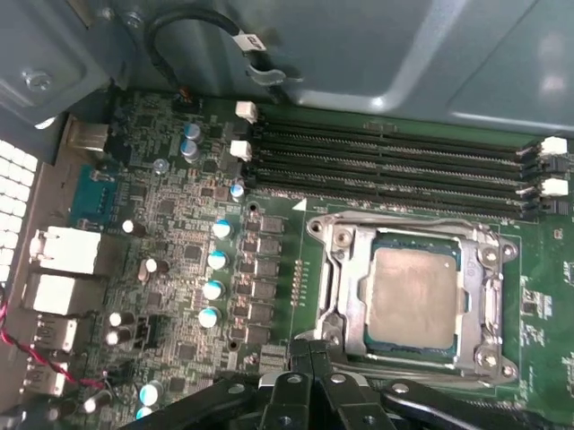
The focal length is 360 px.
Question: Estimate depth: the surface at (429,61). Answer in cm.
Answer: 14 centimetres

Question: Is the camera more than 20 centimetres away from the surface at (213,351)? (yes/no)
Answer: No

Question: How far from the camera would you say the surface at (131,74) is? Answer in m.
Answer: 0.17 metres

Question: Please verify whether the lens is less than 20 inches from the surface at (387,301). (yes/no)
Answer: Yes

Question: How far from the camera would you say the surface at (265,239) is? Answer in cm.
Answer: 17 centimetres

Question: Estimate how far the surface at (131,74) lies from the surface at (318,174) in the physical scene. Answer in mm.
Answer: 104 millimetres

